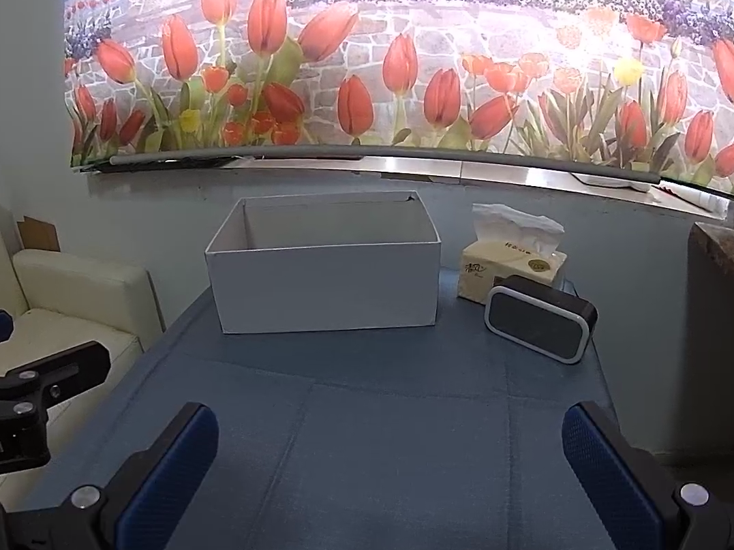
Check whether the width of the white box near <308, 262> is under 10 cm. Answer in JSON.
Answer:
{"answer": false}
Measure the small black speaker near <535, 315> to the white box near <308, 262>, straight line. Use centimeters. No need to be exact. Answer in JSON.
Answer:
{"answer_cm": 28}
